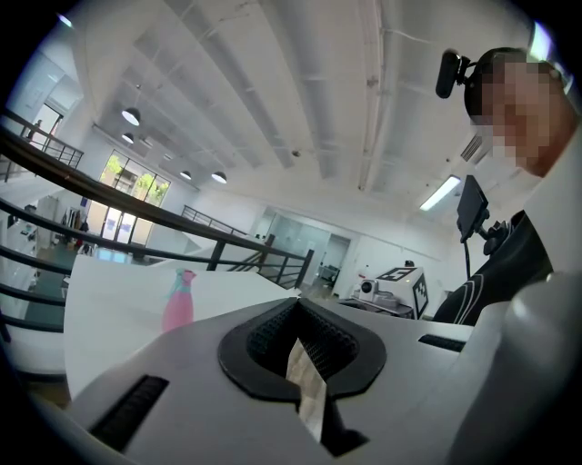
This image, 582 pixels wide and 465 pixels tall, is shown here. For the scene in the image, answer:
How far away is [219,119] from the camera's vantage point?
3381 millimetres

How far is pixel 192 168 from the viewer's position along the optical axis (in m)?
6.11

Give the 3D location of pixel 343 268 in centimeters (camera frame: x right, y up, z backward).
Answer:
(207.1, -155.3, -550.4)

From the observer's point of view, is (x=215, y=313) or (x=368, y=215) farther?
(x=368, y=215)

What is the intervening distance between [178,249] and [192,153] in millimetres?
5205

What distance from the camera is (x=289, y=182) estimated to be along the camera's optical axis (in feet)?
16.33

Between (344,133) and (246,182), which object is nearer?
(344,133)

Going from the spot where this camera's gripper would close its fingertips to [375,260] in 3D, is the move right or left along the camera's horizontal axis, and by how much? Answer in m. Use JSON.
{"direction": "right", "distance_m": 2.206}

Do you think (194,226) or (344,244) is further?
(344,244)

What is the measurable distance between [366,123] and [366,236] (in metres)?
2.87

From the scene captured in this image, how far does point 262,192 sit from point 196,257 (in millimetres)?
4744

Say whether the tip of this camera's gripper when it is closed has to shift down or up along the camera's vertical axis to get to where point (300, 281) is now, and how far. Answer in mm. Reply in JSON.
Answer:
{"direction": "down", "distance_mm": 1459}

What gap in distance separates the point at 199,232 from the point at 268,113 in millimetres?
3690

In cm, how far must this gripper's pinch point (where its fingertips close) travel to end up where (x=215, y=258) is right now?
108.5

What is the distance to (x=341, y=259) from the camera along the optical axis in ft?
20.43

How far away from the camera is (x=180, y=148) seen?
4.89m

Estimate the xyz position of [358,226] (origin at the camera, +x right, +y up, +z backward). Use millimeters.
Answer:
(1915, 151, -3852)

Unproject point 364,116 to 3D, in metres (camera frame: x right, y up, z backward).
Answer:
(1.355, 2.235, -2.022)

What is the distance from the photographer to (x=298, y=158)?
4302mm

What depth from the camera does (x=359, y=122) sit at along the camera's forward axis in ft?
7.16

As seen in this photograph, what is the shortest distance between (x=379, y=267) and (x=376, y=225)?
3.977ft

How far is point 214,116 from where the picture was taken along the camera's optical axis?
322.8 centimetres

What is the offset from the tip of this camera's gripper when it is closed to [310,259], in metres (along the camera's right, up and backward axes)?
(0.495, -0.796, -4.029)

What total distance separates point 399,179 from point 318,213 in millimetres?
2536

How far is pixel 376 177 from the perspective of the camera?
333.1 centimetres

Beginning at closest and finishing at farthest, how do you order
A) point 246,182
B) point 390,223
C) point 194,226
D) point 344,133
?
point 194,226 → point 344,133 → point 390,223 → point 246,182

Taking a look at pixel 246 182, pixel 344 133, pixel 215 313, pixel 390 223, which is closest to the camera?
pixel 215 313
